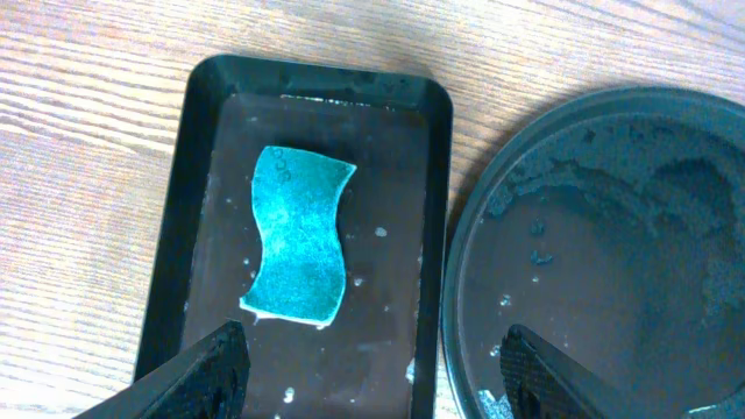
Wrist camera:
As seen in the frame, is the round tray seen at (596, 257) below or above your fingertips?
Above.

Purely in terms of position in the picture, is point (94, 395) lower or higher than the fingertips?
Lower.

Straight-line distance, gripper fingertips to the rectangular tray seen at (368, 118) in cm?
23.5 cm.

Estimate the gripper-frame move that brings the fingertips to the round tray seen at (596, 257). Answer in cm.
17.4 cm to the right, 9.2 cm down, 17.9 cm forward.

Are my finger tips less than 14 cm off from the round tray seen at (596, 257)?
No.

